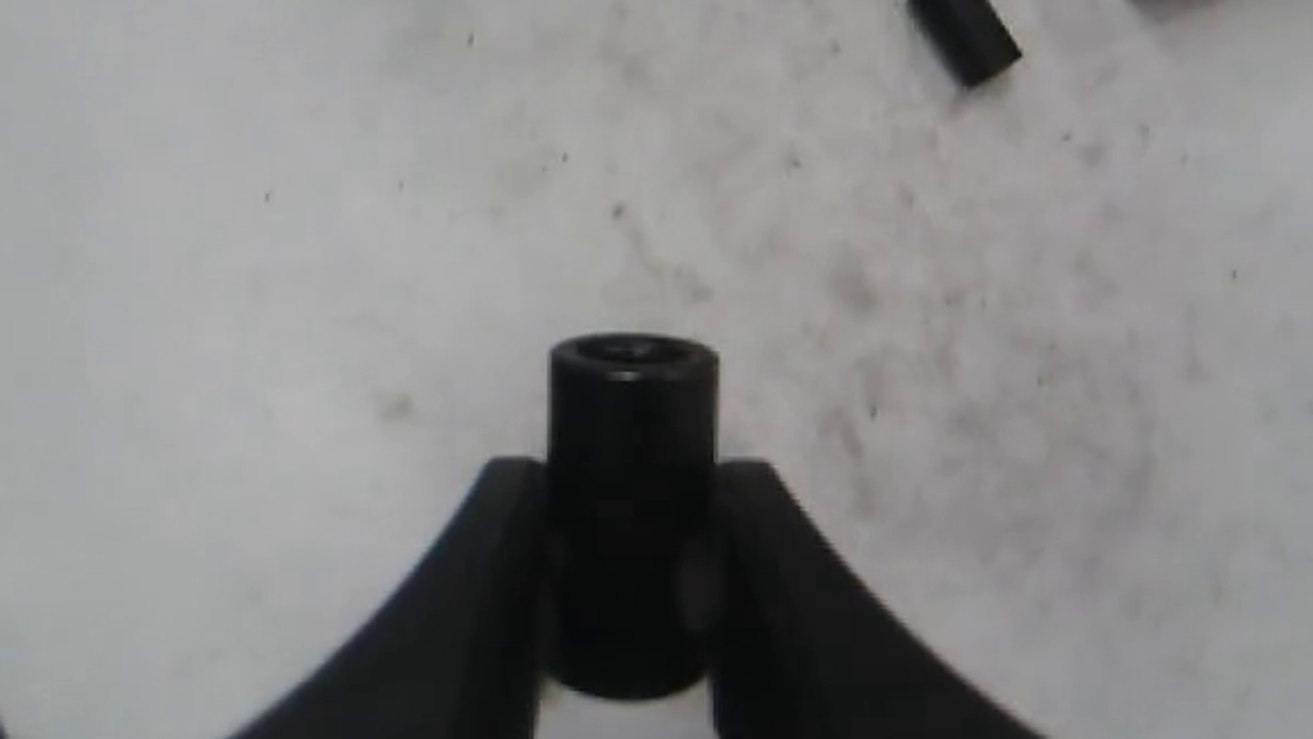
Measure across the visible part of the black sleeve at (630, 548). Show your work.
Actual span: about 3.6 cm
Endpoints: (629, 699), (633, 334)
Apparent span = sqrt((633 - 629)^2 + (699 - 334)^2) = 365 px
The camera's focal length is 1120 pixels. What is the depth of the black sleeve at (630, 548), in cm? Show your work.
Distance = focal length * actual span / apparent span = 1120 * 3.6 / 365 = 11.0 cm
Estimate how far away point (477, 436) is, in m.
0.315
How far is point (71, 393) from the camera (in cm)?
29.7
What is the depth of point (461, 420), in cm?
31.4
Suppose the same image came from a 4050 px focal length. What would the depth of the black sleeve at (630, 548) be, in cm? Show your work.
Distance = focal length * actual span / apparent span = 4050 * 3.6 / 365 = 39.9 cm
